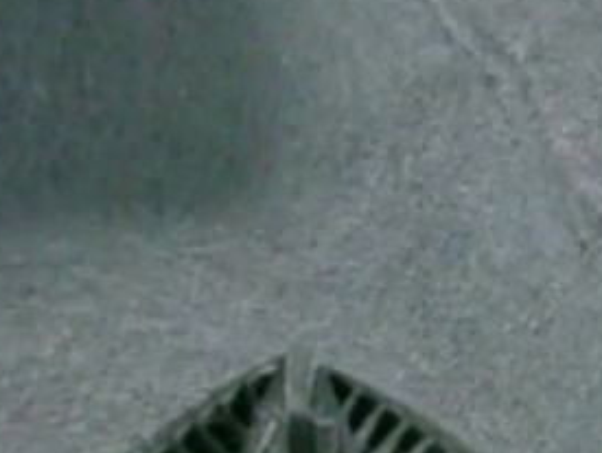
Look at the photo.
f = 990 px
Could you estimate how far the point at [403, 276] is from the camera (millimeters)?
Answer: Around 161 mm
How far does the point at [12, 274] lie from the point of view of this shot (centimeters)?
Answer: Around 14.6 cm
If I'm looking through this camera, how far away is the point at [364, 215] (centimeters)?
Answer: Around 16.0 cm
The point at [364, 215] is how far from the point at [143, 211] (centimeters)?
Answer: Around 3.5 cm
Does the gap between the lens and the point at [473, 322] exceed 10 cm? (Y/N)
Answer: Y
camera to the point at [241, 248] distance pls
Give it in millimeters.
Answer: Around 155 mm
